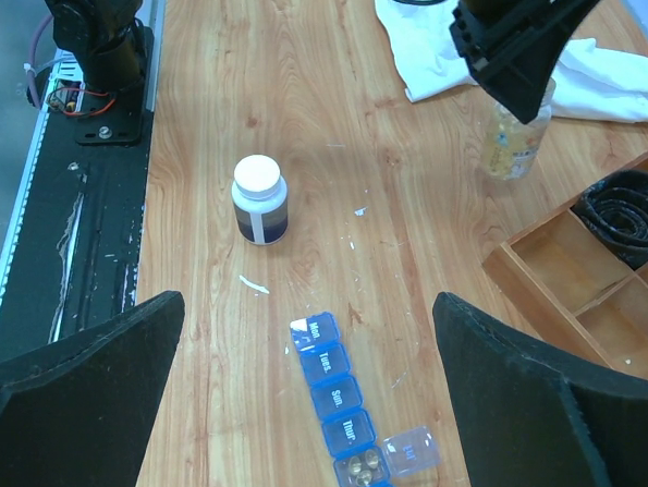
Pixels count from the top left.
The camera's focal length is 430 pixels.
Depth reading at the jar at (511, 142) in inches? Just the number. 15.5
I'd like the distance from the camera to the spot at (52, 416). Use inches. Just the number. 3.1
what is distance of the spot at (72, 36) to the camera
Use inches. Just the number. 16.6
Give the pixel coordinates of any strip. (328, 363)
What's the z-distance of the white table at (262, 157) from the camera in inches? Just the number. No white table visible
